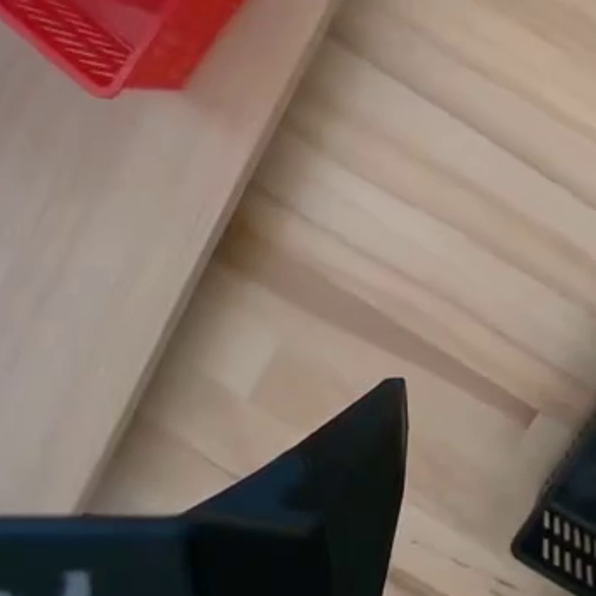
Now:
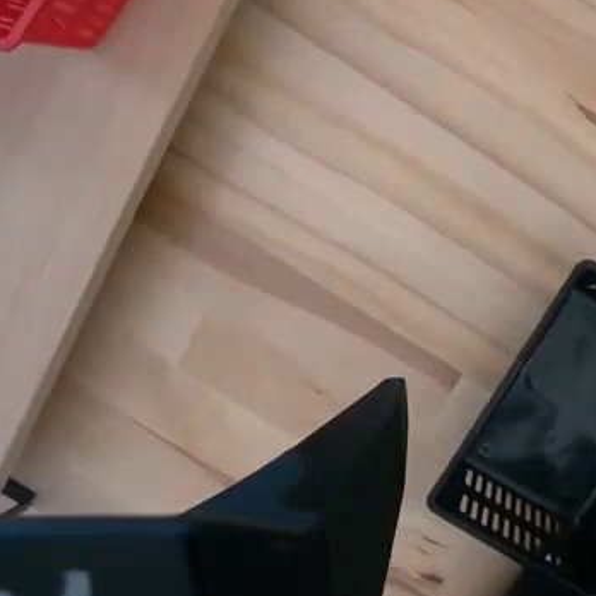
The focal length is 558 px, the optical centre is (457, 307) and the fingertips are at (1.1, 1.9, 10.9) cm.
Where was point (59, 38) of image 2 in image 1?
[152, 82]
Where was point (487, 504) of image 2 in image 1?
[567, 548]
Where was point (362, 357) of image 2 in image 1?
[433, 391]
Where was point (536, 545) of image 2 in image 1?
out of view
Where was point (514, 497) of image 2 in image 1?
[593, 539]
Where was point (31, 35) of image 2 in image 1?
[130, 82]
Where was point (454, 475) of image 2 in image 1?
[537, 519]
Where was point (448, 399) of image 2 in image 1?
[525, 438]
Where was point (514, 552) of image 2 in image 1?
out of view
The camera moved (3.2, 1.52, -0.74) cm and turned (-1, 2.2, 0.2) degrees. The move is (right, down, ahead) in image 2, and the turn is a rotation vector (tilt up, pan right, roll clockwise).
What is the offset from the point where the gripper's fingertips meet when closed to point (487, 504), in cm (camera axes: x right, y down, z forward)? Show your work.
Same point in image 1: (567, 548)
Lens distortion: small
Corrected for the turn = (567, 548) rotated by (1, -2.2, -0.2) degrees = (545, 535)
Parallax in x = 545 - 487 = 58 px
Pixels from centre = 545 - 457 = 88 px
Depth = (focal length · move right - pixels from centre · move ahead) / parallax = (558 · 3.2 - 88 · (-0.74)) / 58 = (1785.6 - (-65.12)) / 58 = 1850.72 / 58 = 31.9 cm
Right of the camera = (x - centre x) · depth / focal length = (487 - 457) · 31.9 / 558 = 1.7 cm
Down from the camera = (y - centre y) · depth / focal length = (504 - 307) · 31.9 / 558 = 11.3 cm
From the fingertips = (right, down, depth) - fingertips = (1.7, 11.3, 31.9) - (1.1, 1.9, 10.9) = (0.6, 9.4, 21.0) cm
Between the fingers? no
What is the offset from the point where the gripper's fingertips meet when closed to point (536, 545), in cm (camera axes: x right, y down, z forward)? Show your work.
Same point in image 1: out of view, so can't triangulate
Depth by eye ≈ 31.5 cm
Right of the camera ≈ 4.5 cm
Down from the camera ≈ 13.6 cm
From the fingertips = (right, down, depth) - fingertips = (4.5, 13.6, 31.5) - (1.1, 1.9, 10.9) = (3.4, 11.7, 20.6) cm
Between the fingers? no
